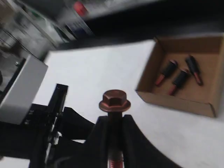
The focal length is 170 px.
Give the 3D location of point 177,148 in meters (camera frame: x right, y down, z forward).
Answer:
(0.115, 0.128, 0.310)

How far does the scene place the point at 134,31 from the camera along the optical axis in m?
0.595

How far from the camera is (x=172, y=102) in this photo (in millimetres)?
337

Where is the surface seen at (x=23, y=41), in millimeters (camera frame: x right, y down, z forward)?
(-1387, -539, 2655)

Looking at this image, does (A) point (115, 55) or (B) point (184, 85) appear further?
(A) point (115, 55)

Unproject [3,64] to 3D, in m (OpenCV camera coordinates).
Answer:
(-1.506, -0.160, 2.370)

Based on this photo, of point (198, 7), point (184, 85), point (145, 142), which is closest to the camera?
point (145, 142)

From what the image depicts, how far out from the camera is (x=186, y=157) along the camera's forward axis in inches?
11.61

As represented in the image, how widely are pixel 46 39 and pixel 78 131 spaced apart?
2.568 meters

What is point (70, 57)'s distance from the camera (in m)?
0.712

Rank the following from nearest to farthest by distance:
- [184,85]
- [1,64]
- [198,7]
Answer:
[184,85], [198,7], [1,64]

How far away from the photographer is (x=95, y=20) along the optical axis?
690mm

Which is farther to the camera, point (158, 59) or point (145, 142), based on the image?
point (158, 59)

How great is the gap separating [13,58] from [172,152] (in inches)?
104.50

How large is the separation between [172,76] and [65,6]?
3.229 ft

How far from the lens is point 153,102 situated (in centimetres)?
37.7

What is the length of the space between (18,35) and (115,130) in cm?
305.2

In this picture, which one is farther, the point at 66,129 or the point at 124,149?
the point at 66,129

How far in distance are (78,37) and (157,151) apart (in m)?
0.811

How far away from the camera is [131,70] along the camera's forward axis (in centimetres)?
48.8

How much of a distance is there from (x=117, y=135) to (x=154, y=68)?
33.7 centimetres

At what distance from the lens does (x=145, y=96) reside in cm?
37.5

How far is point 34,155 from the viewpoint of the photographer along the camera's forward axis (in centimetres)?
21.7
